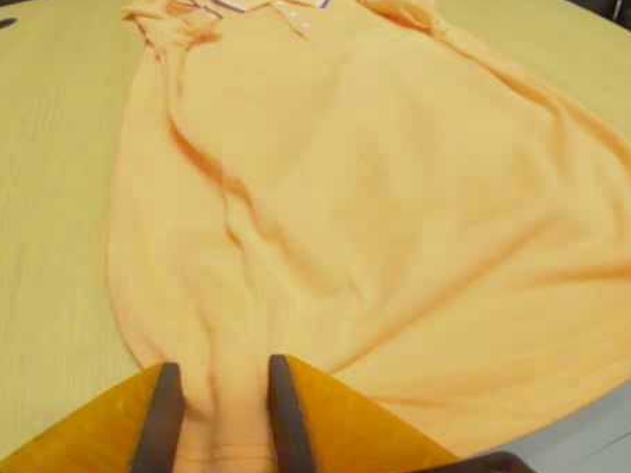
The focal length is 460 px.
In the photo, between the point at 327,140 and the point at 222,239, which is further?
the point at 327,140

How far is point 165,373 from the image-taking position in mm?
138

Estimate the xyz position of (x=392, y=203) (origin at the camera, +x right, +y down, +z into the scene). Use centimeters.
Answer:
(4.2, -1.9, 23.8)

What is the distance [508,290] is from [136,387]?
16.7cm

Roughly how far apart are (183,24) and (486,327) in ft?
1.417

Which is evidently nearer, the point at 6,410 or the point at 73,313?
the point at 6,410

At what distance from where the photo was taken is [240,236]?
21.4cm

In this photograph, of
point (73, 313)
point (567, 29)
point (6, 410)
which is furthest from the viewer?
point (567, 29)

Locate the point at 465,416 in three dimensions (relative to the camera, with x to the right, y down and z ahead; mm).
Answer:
(61, 80, 156)

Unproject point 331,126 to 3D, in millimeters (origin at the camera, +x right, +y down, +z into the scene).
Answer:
(12, -81, 284)

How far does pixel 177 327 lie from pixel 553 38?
0.591m

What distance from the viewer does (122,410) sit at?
0.363 ft

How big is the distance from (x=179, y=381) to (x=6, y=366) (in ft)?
0.280

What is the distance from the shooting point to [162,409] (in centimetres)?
11.5

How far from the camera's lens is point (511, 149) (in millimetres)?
276

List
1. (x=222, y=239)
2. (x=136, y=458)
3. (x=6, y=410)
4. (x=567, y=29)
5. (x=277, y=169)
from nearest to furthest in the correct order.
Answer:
(x=136, y=458), (x=6, y=410), (x=222, y=239), (x=277, y=169), (x=567, y=29)

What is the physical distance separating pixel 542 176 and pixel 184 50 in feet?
1.071

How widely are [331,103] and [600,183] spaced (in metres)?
0.203

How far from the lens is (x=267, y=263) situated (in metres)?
0.203

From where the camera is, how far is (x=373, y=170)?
10.03 inches

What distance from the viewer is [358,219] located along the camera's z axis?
22.9cm

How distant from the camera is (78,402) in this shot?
147mm

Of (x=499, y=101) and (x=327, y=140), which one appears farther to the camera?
(x=499, y=101)
